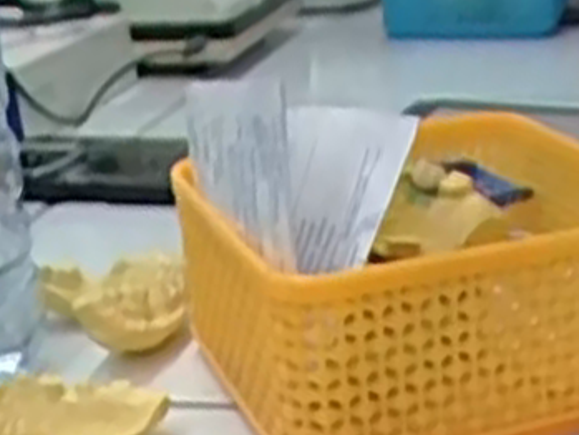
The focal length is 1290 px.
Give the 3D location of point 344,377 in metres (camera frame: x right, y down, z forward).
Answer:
(0.014, 0.042, 0.338)

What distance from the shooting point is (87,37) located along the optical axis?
0.775 metres

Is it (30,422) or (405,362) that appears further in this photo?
(30,422)

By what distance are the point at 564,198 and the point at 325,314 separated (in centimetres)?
14.0

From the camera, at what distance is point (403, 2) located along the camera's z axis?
90.1cm

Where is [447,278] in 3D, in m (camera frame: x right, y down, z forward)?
(0.041, 0.016, 0.337)

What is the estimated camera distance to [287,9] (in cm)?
104.6

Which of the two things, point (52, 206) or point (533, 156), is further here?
point (52, 206)

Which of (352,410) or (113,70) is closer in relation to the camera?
(352,410)

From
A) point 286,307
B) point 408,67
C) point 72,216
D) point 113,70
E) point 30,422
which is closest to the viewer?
point 286,307

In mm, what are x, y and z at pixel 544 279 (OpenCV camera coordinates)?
(70, 17, 348)

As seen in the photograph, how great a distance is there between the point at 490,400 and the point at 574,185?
10.4 cm

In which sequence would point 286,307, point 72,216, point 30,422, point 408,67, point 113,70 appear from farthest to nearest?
point 408,67, point 113,70, point 72,216, point 30,422, point 286,307

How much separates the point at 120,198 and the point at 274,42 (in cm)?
40.6

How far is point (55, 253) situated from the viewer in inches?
24.52

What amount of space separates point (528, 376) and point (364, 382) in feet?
0.164

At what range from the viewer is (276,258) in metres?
0.349

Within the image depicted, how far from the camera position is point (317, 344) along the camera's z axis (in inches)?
13.12

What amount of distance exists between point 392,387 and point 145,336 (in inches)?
4.61

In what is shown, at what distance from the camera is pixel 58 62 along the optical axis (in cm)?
78.9

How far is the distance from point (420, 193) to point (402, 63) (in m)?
0.537

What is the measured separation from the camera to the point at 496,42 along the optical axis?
85.4 centimetres

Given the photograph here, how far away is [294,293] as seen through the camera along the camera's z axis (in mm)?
328
